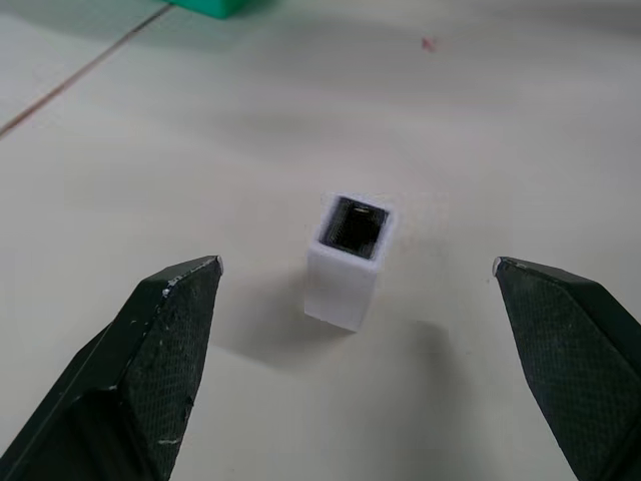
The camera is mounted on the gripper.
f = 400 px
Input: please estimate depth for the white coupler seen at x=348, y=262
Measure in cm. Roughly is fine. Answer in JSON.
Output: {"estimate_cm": 9}
